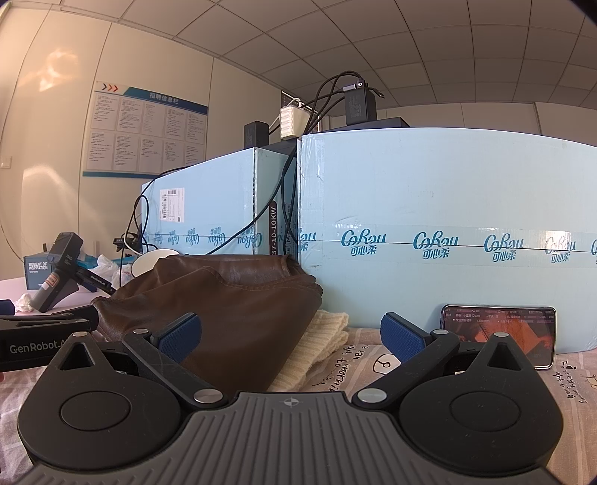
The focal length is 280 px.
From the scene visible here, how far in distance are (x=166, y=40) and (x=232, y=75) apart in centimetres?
83.9

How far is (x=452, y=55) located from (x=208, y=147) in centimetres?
254.3

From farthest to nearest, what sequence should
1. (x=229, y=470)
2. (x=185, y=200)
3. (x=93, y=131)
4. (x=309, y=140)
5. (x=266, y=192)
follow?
(x=93, y=131)
(x=185, y=200)
(x=266, y=192)
(x=309, y=140)
(x=229, y=470)

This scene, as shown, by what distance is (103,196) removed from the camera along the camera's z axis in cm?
164.4

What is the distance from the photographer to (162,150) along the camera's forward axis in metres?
1.975

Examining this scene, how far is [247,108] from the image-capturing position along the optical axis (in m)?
2.644

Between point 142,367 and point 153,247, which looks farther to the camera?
point 153,247

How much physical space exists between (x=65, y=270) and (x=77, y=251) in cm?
4.7

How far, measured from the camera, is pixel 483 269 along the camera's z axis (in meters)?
0.236

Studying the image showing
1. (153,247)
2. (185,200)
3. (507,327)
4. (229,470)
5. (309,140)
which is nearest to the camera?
(229,470)

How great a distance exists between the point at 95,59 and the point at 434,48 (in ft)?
9.542

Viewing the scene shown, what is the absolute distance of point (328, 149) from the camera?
11.31 inches

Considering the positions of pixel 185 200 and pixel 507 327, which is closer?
pixel 507 327

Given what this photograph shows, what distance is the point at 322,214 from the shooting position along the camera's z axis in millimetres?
295

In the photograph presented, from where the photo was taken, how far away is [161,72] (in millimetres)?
1799

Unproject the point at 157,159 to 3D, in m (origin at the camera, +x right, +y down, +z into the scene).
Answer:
(-1.110, -0.731, 1.950)

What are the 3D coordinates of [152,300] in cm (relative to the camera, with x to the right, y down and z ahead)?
(-14.0, 4.9, 24.4)

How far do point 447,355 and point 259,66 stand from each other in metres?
3.114

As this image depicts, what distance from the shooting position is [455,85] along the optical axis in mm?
2473

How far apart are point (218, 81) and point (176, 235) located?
2458mm

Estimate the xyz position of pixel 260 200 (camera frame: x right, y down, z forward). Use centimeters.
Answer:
(-4.7, -6.5, 36.2)

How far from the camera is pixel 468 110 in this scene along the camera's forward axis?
2.839m
